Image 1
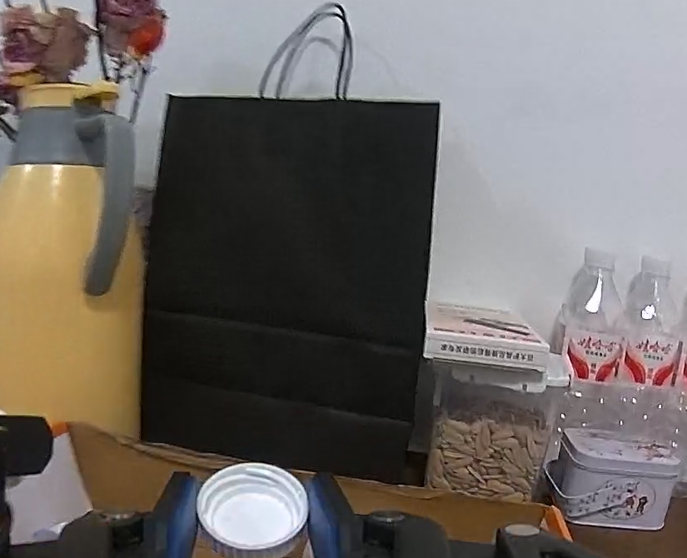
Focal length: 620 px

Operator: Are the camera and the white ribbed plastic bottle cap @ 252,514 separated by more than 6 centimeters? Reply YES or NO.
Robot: YES
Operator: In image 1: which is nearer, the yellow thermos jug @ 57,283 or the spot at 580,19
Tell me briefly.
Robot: Should be the yellow thermos jug @ 57,283.
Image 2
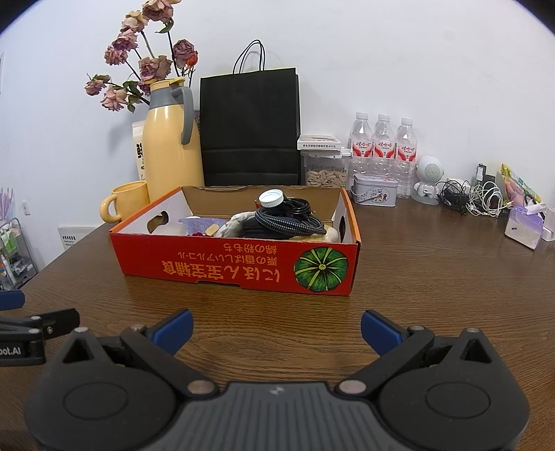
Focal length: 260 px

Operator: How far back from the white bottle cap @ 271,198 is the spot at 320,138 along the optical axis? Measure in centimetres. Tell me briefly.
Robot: Depth difference is 25.3 centimeters.
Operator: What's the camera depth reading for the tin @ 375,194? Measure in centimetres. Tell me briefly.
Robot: Depth: 58.1 centimeters.
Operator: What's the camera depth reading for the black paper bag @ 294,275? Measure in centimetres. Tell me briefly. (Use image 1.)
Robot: 52.9 centimeters or so.
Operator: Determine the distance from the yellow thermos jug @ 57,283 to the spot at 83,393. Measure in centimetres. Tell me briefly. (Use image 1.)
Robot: Roughly 8.5 centimeters.
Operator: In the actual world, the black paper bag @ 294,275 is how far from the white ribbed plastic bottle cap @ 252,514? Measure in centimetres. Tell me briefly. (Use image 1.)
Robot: That's roughly 41.4 centimeters.
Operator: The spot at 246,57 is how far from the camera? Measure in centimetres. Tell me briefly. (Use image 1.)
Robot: Maybe 63.0 centimeters.
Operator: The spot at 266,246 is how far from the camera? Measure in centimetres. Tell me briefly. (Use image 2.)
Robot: I'd say 27.6 centimeters.
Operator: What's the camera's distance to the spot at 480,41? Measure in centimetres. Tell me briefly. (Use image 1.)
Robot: 59.3 centimeters or so.
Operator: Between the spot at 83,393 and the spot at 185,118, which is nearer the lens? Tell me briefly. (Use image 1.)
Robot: The spot at 83,393, I think.
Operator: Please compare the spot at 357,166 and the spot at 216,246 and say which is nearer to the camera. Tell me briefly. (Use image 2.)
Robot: The spot at 216,246 is closer.
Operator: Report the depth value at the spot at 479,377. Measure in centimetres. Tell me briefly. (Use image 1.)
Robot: Roughly 47.6 centimeters.
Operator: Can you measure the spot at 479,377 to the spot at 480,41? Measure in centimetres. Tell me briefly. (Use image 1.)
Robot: I'd say 34.2 centimeters.
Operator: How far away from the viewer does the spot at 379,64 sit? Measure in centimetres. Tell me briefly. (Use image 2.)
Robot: About 53.1 centimeters from the camera.
